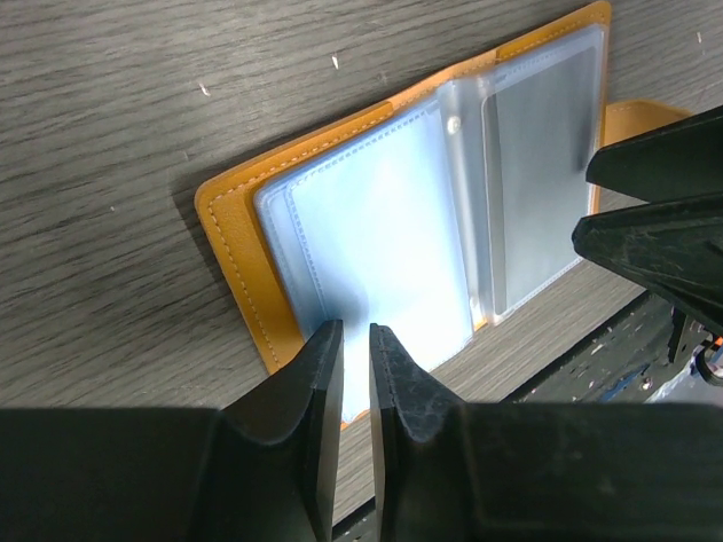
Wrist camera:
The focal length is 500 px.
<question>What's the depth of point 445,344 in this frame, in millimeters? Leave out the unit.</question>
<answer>186</answer>
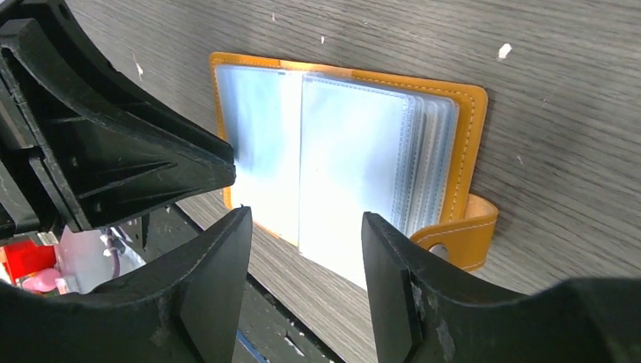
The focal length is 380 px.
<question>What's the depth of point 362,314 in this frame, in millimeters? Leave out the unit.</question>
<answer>210</answer>
